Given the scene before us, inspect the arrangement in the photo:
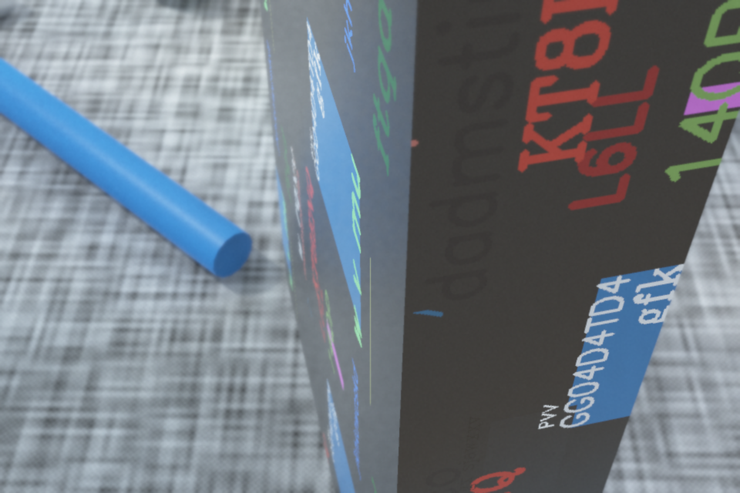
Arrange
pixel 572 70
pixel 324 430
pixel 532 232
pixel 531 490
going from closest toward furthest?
pixel 572 70 → pixel 532 232 → pixel 531 490 → pixel 324 430

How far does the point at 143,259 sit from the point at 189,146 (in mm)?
85

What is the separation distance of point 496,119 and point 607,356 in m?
0.072

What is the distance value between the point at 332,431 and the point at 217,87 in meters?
0.281

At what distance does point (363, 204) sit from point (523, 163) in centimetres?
5.1

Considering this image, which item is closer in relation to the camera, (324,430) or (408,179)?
(408,179)

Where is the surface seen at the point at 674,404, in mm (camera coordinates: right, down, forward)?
(131, 68, 414)

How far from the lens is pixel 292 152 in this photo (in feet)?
1.052

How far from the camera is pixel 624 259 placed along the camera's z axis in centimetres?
16.8

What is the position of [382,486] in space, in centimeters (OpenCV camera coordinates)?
(0.3, 5.8, 23.2)

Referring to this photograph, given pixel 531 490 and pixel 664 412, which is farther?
pixel 664 412

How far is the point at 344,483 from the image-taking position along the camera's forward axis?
33.6cm

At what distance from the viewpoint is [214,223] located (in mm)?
453

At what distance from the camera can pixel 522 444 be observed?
0.207 meters

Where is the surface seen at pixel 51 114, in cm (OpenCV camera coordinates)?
(-16.9, -7.0, 50.8)

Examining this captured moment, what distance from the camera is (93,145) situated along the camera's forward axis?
491 millimetres

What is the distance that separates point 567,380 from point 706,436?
0.786 feet

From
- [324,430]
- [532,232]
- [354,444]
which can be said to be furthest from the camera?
[324,430]

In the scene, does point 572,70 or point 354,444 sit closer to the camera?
point 572,70

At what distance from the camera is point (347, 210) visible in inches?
8.40

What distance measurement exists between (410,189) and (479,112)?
16 mm

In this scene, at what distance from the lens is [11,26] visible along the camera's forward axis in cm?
60.8

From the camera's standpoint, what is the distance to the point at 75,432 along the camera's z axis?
40.4 centimetres
